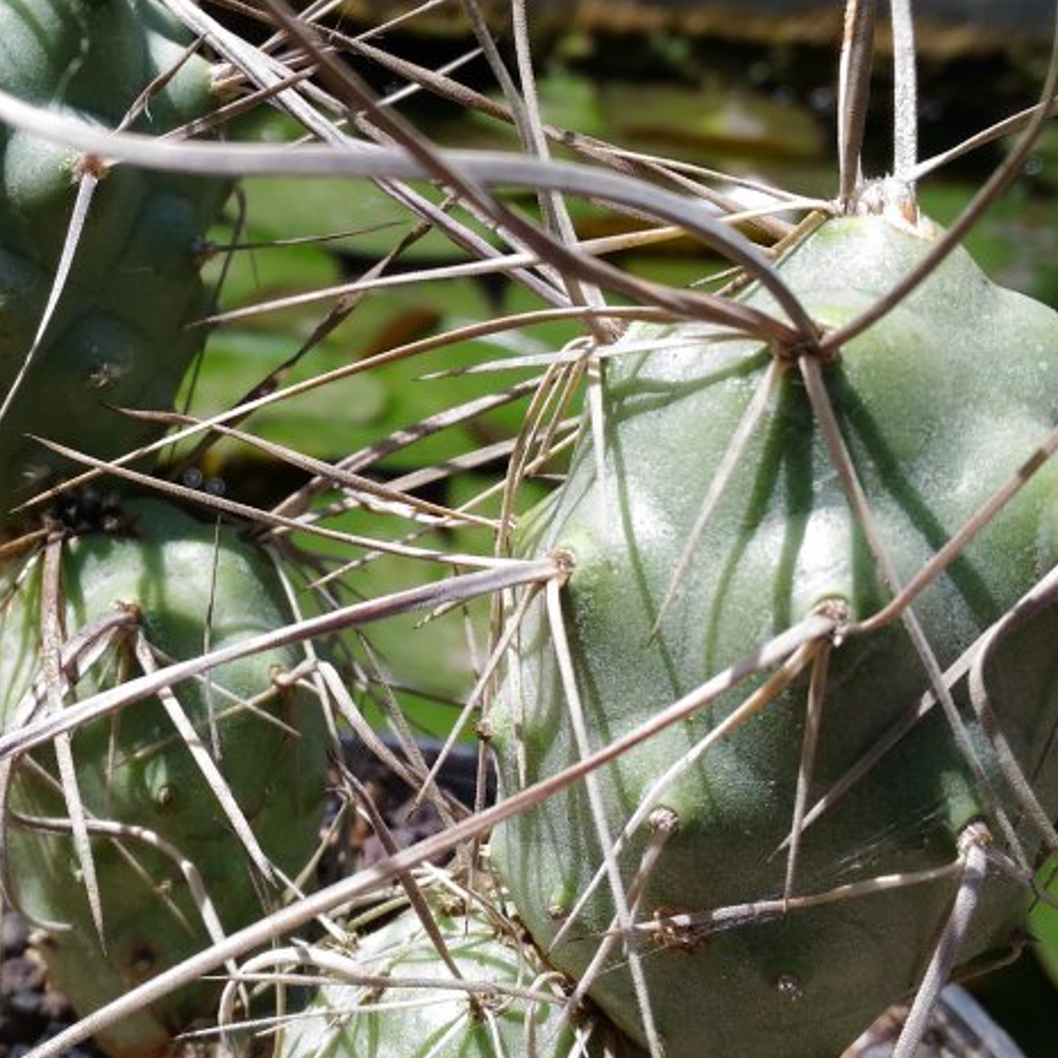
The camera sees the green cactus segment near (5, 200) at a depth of twenty-two centimetres.
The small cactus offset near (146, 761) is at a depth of twenty-three centimetres.
